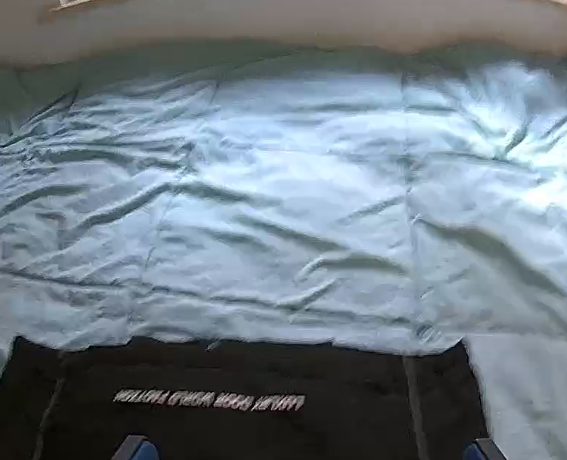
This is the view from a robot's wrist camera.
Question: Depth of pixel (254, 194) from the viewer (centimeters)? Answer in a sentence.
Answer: Pixel (254, 194) sits about 67.0 cm away.

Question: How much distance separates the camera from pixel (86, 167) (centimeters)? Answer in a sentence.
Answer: That's 74.8 cm.

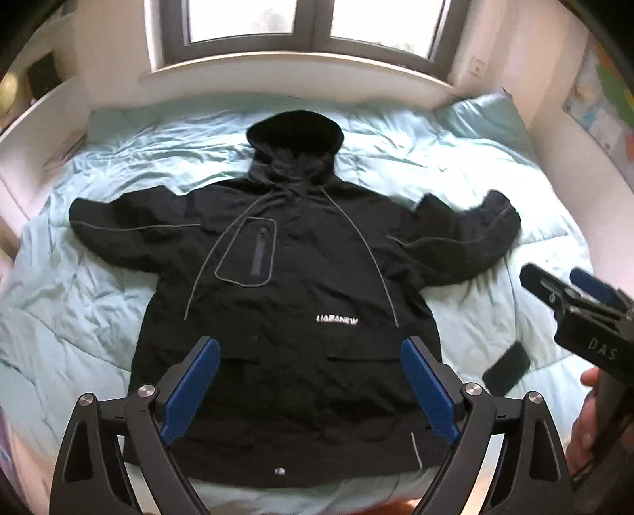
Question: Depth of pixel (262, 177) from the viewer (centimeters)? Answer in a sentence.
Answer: Pixel (262, 177) sits about 51.5 cm away.

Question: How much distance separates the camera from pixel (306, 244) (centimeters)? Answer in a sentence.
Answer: That's 45.8 cm.

